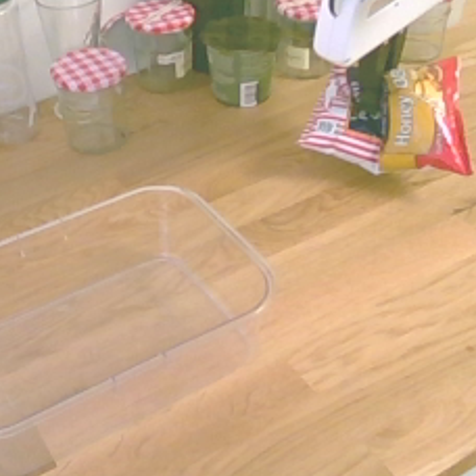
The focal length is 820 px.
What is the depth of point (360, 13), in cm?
68.9
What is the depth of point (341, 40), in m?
0.696
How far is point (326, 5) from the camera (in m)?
0.694
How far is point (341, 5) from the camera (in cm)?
68.5
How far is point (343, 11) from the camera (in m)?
0.685
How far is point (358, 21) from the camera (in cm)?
69.3
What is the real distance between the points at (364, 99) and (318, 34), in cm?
13.8
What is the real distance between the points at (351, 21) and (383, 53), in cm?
10.0
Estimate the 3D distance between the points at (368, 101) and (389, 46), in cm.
6.4
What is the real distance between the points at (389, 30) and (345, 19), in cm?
7.8
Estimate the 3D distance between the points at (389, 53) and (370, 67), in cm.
2.2
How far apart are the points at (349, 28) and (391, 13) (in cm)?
6.7
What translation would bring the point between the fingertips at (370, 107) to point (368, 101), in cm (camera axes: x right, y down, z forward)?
-0.7, -0.5, -1.7
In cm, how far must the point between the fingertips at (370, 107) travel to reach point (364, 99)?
1.9
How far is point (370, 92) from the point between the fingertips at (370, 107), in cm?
3.0
